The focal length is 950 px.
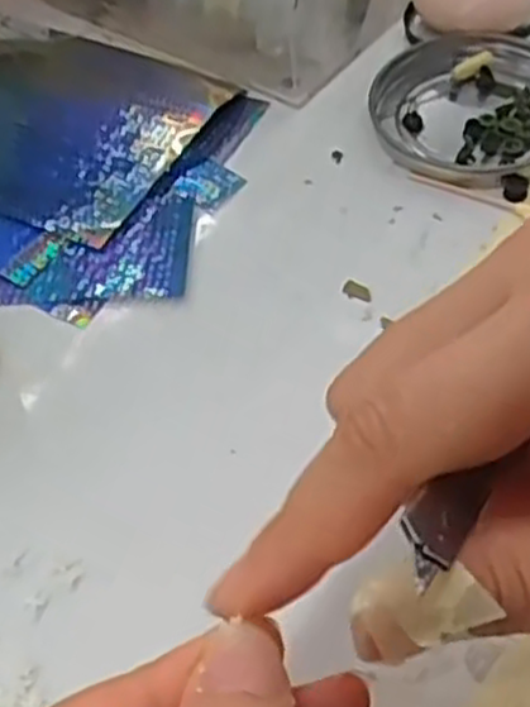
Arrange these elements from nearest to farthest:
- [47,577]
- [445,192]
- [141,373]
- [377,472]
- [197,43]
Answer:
1. [377,472]
2. [47,577]
3. [141,373]
4. [445,192]
5. [197,43]

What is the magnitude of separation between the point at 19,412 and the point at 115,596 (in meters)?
0.072

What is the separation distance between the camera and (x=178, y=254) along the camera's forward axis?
1.083 ft

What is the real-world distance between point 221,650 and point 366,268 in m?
0.185

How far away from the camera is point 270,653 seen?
15.8 cm

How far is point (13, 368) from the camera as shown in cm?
30.8

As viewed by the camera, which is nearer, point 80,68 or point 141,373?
point 141,373

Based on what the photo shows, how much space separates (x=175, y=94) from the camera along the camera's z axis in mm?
389

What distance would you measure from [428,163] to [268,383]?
0.358 feet

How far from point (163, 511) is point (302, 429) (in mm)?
47

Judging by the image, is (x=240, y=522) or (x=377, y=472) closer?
(x=377, y=472)

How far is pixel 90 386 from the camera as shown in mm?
301

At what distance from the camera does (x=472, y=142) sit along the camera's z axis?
35.3cm

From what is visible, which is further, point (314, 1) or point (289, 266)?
point (314, 1)

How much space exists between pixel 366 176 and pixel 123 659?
0.192 m

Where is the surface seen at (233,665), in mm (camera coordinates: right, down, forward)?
(-5, 51, 154)

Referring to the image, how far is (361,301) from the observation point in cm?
31.2

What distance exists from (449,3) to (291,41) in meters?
0.071

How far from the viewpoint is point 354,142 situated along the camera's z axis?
35.8 centimetres

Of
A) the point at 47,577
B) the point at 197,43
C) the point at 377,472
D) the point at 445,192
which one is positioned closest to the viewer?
the point at 377,472

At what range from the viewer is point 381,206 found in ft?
1.111

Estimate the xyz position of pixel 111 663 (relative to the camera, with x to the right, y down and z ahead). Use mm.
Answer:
(-39, 79, 241)

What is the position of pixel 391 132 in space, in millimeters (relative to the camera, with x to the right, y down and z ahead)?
(48, -82, 359)
